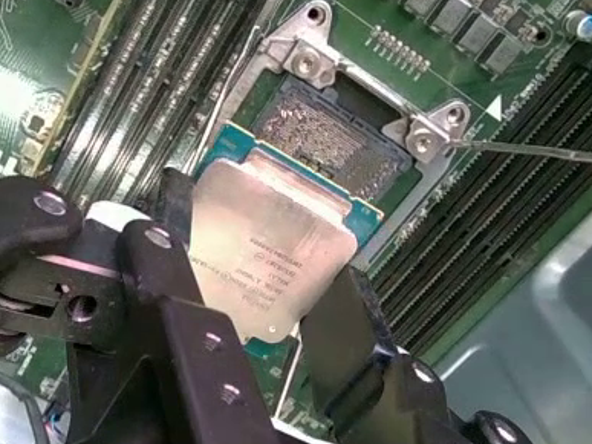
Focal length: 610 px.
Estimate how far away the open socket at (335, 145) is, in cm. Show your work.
True size ≈ 5.2 cm
Opposite edges: (266, 101), (394, 182)
Size in the image = √((394 - 266)² + (182 - 101)²) = 151 px
Depth = focal length · true size / size in the image = 610 · 5.2 / 151 = 21.0 cm
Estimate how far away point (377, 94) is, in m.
0.193
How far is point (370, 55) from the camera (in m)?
0.189
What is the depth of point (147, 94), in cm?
19.7
